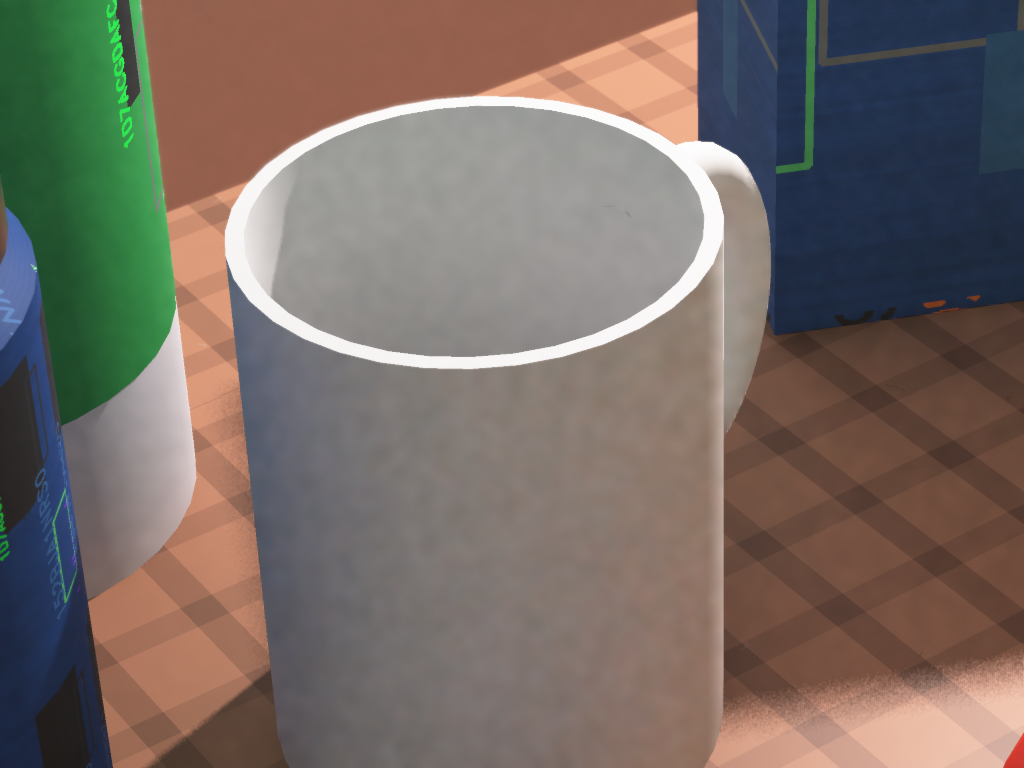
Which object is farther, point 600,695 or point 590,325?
point 590,325

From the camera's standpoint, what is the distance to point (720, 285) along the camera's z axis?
49.6 centimetres

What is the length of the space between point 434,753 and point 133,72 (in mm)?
131

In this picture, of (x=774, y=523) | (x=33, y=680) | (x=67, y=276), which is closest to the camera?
(x=33, y=680)

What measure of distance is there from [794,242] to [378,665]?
165 millimetres

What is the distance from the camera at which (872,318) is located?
2.120 feet

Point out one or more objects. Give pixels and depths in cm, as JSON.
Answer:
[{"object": "mug", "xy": [495, 480], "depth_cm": 47.9}]

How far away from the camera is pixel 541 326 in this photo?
1.813ft

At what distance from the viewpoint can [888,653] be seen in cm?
56.4

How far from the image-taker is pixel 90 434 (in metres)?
0.567

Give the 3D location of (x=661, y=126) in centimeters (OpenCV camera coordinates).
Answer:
(3.4, -5.8, 71.3)

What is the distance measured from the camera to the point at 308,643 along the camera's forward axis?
515mm

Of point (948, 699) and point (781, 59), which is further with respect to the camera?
point (781, 59)

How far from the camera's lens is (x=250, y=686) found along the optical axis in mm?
564

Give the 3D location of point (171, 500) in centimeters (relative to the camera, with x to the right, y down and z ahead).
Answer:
(-6.4, 2.2, 59.6)

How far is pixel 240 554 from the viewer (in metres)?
0.594

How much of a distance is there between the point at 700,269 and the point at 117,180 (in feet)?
0.388

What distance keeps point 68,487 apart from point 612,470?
8.3 centimetres
